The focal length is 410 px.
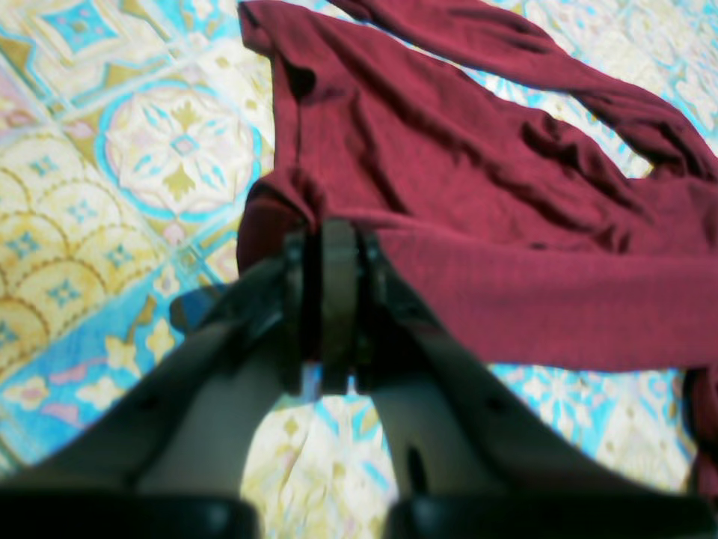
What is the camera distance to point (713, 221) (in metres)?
0.401

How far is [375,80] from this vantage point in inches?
11.41

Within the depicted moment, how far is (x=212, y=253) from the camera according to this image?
210 mm

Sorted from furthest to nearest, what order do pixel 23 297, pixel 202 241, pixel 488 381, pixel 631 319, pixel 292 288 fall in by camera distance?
1. pixel 631 319
2. pixel 202 241
3. pixel 23 297
4. pixel 292 288
5. pixel 488 381

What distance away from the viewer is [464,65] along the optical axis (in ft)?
1.122

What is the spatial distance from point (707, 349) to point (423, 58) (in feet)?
0.979

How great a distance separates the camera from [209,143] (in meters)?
0.229

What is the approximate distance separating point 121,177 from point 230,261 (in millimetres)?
71

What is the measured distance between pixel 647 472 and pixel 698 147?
0.325 m

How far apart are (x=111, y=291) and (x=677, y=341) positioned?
36.0 centimetres

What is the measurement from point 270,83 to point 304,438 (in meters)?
0.215

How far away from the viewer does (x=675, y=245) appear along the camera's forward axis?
1.230ft

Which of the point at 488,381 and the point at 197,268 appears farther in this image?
the point at 197,268

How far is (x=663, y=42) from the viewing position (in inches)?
20.05

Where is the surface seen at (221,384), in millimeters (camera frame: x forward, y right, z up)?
(70, -25, -20)

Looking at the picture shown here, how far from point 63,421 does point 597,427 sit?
0.310m

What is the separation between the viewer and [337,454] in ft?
0.668

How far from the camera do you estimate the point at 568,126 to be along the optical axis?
0.351 meters

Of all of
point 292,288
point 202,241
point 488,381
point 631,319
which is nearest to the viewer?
point 488,381

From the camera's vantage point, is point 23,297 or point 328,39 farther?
point 328,39

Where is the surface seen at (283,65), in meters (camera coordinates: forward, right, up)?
(0.267, -0.050, 0.135)

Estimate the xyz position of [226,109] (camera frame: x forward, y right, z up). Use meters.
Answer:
(0.241, -0.080, 0.096)

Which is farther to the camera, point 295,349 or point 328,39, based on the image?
point 328,39
